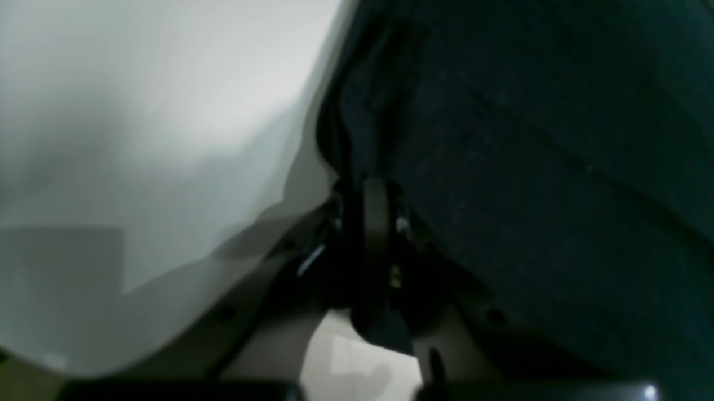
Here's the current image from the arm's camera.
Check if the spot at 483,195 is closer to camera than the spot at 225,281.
No.
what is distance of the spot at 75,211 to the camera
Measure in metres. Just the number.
0.104
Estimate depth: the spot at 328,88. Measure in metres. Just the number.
0.123
